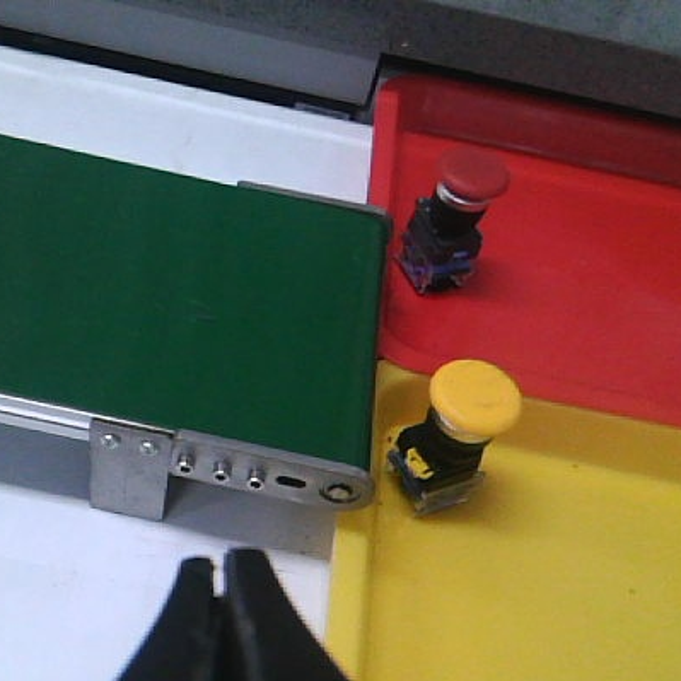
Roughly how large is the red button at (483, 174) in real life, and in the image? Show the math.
Physical size ≈ 3.4 cm
Edges: (441, 174), (507, 174)
Size in the image = 507 - 441 = 66 px
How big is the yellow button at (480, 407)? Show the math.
Physical size ≈ 3.6 cm
Edges: (457, 360), (494, 435)
Size in the image = √((494 - 457)² + (435 - 360)²) = 84 px
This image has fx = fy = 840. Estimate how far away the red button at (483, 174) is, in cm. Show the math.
Depth = focal length × physical size / size in the image = 840 × 3.4 / 66 = 43.3 cm
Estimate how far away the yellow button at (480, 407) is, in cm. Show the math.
Depth = focal length × physical size / size in the image = 840 × 3.6 / 84 = 36.0 cm
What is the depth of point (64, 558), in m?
0.364
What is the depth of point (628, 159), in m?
0.557
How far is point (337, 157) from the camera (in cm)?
54.8
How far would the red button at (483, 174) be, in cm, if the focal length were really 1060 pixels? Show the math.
Depth = focal length × physical size / size in the image = 1060 × 3.4 / 66 = 54.6 cm
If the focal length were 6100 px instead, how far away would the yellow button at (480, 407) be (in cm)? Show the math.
Depth = focal length × physical size / size in the image = 6100 × 3.6 / 84 = 261.4 cm
